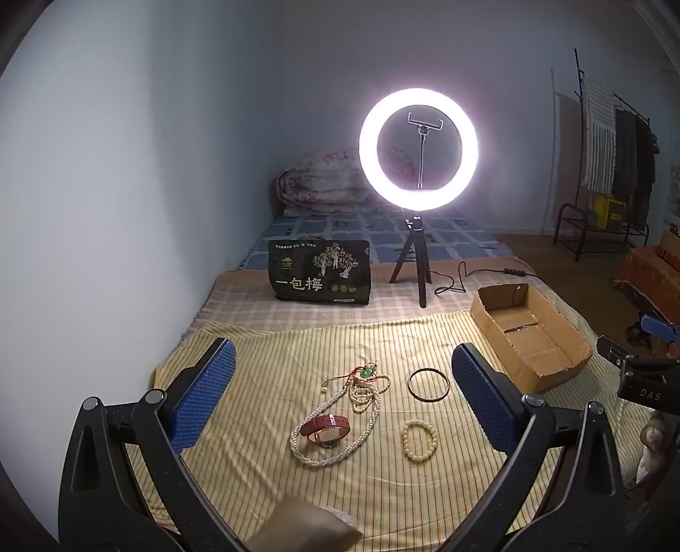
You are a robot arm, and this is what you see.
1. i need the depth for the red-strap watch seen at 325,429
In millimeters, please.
about 289 millimeters
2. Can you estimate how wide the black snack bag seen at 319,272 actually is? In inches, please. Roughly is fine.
about 6 inches
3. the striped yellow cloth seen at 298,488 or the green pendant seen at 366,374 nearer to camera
the striped yellow cloth
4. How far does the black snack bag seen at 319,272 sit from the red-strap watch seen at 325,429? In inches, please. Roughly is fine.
about 14 inches
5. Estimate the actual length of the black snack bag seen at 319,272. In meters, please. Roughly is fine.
about 0.24 meters
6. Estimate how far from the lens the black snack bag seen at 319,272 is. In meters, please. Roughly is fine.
about 0.59 meters
